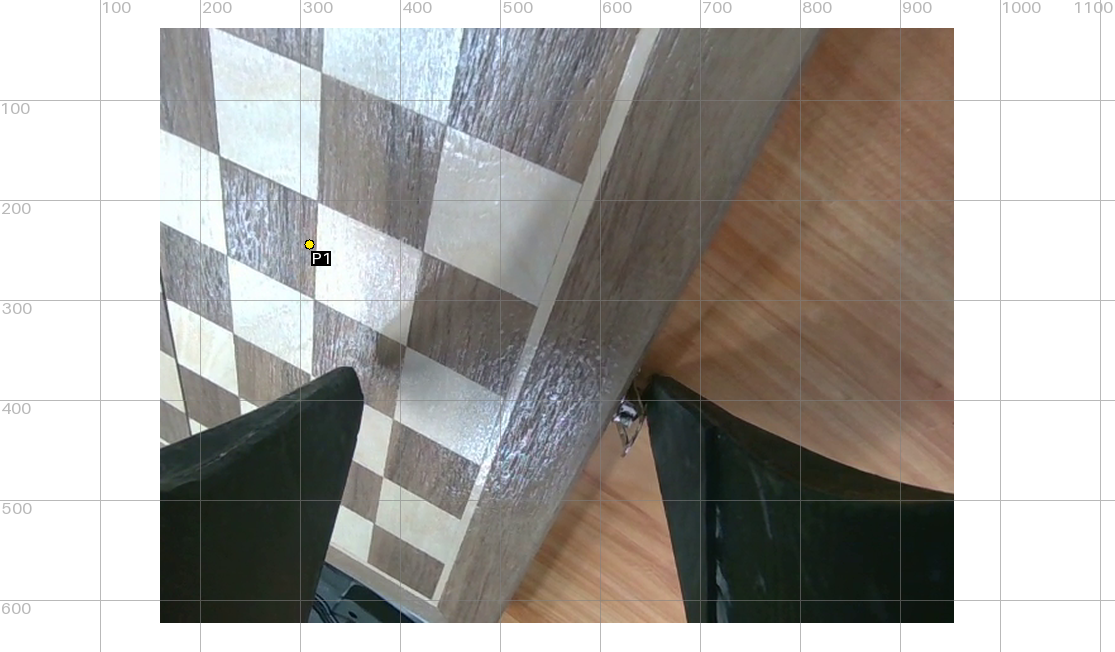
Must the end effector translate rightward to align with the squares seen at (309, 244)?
no
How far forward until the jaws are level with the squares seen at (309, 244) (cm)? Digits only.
2.5
